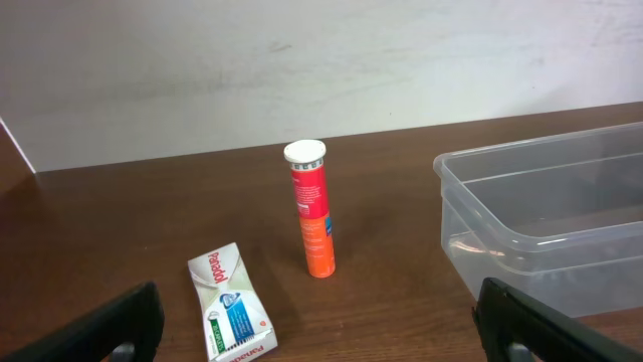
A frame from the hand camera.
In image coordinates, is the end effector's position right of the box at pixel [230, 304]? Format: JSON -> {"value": true}
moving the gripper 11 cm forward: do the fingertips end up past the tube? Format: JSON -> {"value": false}
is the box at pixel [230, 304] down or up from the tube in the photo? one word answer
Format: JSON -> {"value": "down"}
